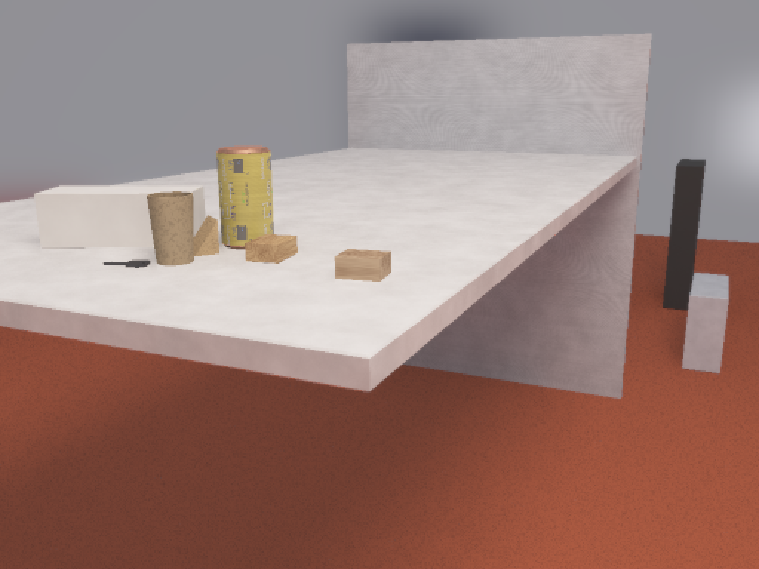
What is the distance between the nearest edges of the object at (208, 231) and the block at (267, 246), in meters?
0.05

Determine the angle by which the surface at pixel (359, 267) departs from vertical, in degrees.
0

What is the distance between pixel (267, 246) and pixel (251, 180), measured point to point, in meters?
0.10

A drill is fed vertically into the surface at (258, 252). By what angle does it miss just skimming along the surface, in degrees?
1

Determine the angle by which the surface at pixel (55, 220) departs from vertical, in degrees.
0

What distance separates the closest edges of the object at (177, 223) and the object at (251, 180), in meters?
0.06

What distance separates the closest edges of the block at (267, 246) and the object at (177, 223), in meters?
0.06

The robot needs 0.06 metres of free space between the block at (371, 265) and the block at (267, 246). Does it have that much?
Yep

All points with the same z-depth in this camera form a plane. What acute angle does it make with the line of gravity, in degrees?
15

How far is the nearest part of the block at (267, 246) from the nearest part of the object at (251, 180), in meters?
0.02

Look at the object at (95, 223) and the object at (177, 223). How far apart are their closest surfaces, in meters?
0.05

